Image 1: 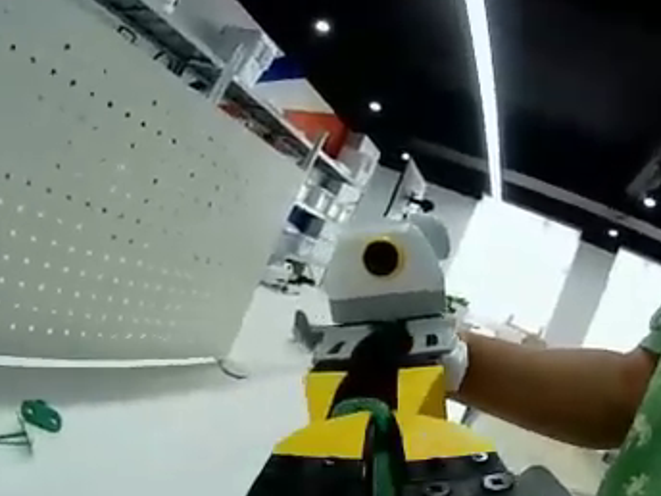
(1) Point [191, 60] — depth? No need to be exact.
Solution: About 275 centimetres.
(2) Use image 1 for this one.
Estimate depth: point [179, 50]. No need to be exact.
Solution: About 262 centimetres.
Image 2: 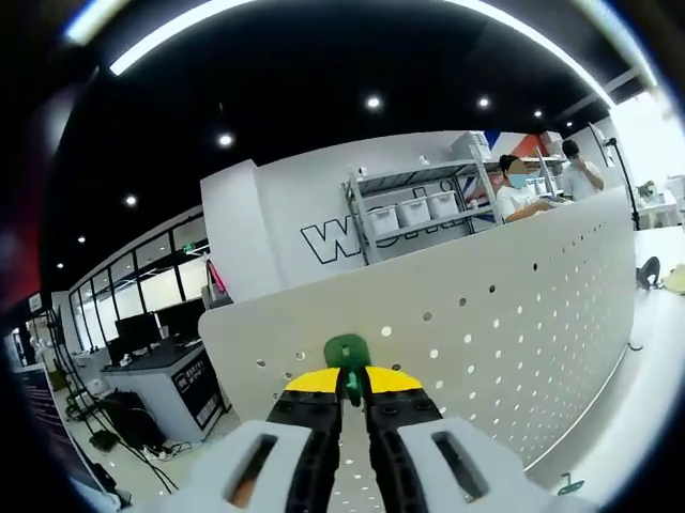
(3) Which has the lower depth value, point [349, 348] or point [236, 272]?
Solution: Point [349, 348].
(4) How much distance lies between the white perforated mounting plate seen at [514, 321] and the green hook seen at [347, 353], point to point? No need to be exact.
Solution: About 12 centimetres.
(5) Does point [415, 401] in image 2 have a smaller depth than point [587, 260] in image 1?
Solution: Yes.
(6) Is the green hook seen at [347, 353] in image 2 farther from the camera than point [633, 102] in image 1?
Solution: No.
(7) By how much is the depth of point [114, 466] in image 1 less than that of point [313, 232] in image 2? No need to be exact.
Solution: 225 centimetres.
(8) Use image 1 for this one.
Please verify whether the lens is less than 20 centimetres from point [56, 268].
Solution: No.
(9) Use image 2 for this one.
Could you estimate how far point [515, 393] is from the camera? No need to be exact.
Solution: About 13 centimetres.
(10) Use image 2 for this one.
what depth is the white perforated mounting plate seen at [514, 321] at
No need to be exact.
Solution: About 13 centimetres.
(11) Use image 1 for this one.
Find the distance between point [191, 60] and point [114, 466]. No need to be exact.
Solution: About 306 centimetres.
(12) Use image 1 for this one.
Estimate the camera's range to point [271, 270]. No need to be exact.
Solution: About 174 centimetres.
